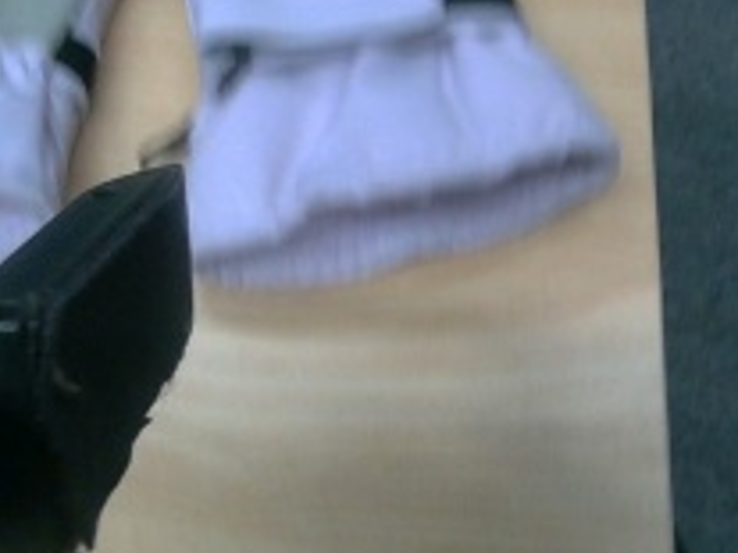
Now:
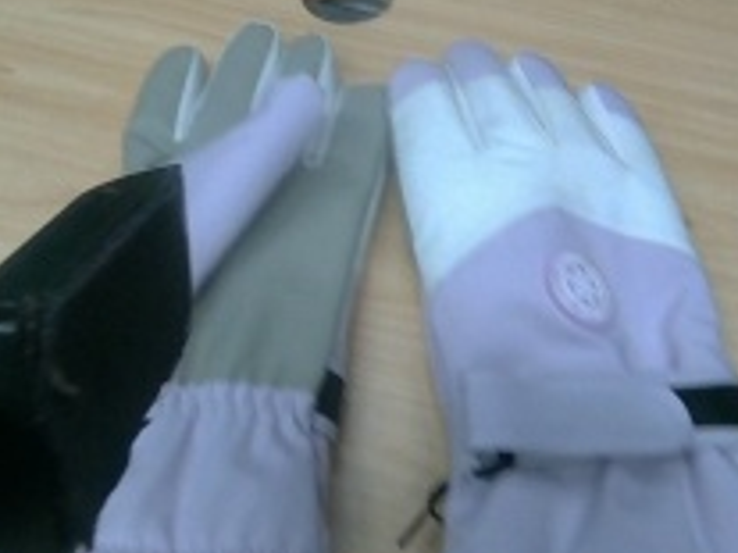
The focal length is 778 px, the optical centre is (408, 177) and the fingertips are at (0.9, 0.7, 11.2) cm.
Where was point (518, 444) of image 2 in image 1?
[247, 25]
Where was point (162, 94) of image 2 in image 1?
out of view
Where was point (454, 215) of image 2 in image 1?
out of view
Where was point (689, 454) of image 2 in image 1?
[448, 40]
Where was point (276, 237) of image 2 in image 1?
out of view
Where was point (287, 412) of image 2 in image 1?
[14, 62]
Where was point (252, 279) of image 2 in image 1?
out of view
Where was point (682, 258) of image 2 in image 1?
out of view
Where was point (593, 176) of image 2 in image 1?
out of view
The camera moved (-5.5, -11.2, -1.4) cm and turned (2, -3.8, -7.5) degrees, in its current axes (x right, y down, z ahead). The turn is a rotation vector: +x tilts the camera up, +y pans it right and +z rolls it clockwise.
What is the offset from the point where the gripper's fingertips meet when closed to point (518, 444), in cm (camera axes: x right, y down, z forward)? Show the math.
In image 1: (247, 25)
Lens distortion: small
Without the rotation = (247, 25) rotated by (-2, 3.8, 7.5) degrees = (320, 38)
Parallax in y = 38 - 444 = -406 px
Pixels from centre = 38 - 177 = -139 px
Depth = (focal length * move down - pixels from centre * move ahead) / parallax = (778 * (-11.2) - (-139) * (-1.4)) / (-406) = (-8713.6 - 194.6) / (-406) = -8908.2 / (-406) = 21.9 cm
Right of the camera = (x - centre x) * depth / focal length = (518 - 408) * 21.9 / 778 = 3.1 cm
Down from the camera = (y - centre y) * depth / focal length = (444 - 177) * 21.9 / 778 = 7.5 cm
From the fingertips = (right, down, depth) - fingertips = (3.1, 7.5, 21.9) - (0.9, 0.7, 11.2) = (2.2, 6.8, 10.7) cm
Between the fingers? no
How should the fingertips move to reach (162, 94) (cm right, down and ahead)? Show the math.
In image 1: out of view, so can't triangulate
Depth: about 34.0 cm
Right of the camera = (x - centre x) * depth / focal length = (162 - 408) * 34.0 / 778 = -10.8 cm
Down from the camera = (y - centre y) * depth / focal length = (94 - 177) * 34.0 / 778 = -3.6 cm
From the fingertips = (right, down, depth) - fingertips = (-10.8, -3.6, 34.0) - (0.9, 0.7, 11.2) = (-11.7, -4.3, 22.8) cm
Between the fingers? no
